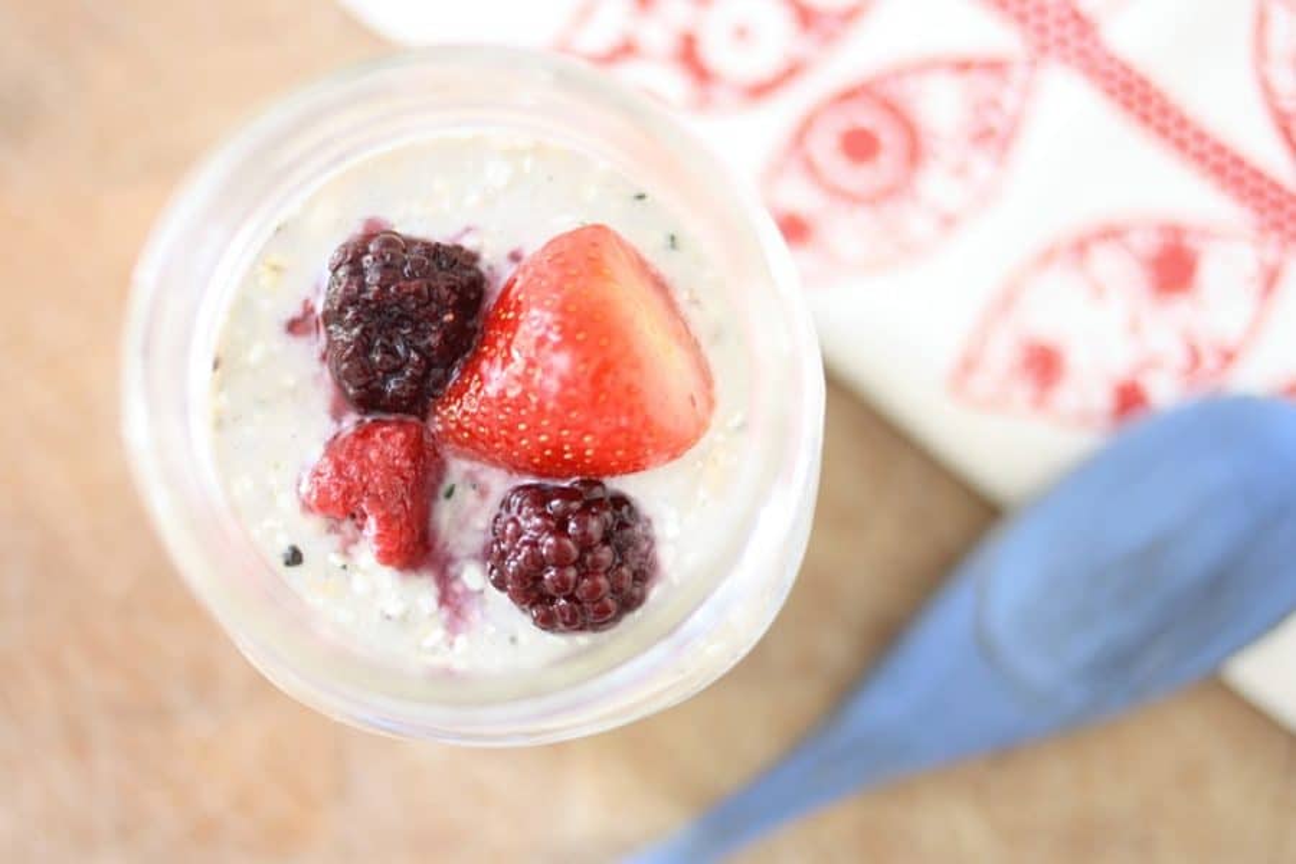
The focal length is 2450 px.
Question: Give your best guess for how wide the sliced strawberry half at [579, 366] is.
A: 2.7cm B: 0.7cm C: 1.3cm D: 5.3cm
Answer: A

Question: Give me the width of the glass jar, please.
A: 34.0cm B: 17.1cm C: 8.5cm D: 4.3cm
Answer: C

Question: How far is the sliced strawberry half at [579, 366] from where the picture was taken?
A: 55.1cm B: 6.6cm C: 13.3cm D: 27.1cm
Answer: D

